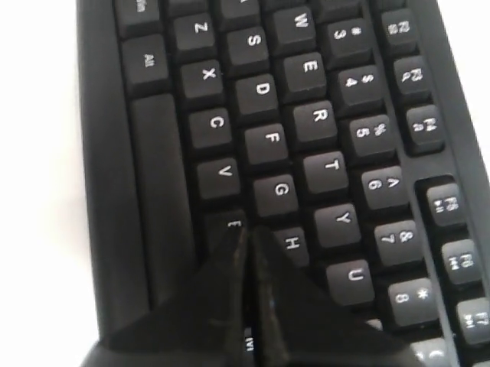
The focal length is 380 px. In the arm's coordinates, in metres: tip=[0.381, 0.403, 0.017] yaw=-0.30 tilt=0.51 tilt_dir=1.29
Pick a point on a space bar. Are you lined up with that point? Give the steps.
Space bar: pixel (162, 187)
Where the gripper would land: (248, 271)
Error right in the picture ~ -0.031 m
Error up in the picture ~ 0.029 m
Picture right, in the arm's axes = (cos(yaw), sin(yaw)) = (cos(-0.30), sin(-0.30)) = (0.955, -0.296)
Picture up, in the arm's axes = (-sin(yaw), cos(yaw)) = (0.296, 0.955)
Move = error right * picture right + error up * picture up = -0.031 * (0.955, -0.296) + 0.029 * (0.296, 0.955) = (-0.021, 0.037) m
Target = tip + move = (0.381, 0.403) + (-0.021, 0.037) = (0.360, 0.440) m
Length of the move = sqrt((-0.021)**2 + 0.037**2) = 0.043 m
Lined up (within 0.02 m)? 0.043 >= 0.02, so no
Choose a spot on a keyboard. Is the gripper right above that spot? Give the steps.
Keyboard: pixel (308, 118)
Where the gripper would land: (248, 271)
Error right in the picture ~ 0.021 m
Error up in the picture ~ 0.055 m
Picture right, in the arm's axes = (cos(yaw), sin(yaw)) = (cos(-0.30), sin(-0.30)) = (0.955, -0.296)
Picture up, in the arm's axes = (-sin(yaw), cos(yaw)) = (0.296, 0.955)
Move = error right * picture right + error up * picture up = 0.021 * (0.955, -0.296) + 0.055 * (0.296, 0.955) = (0.036, 0.046) m
Target = tip + move = (0.381, 0.403) + (0.036, 0.046) = (0.417, 0.449) m
Length of the move = sqrt(0.036**2 + 0.046**2) = 0.058 m
Lined up (within 0.02 m)? 0.058 >= 0.02, so no
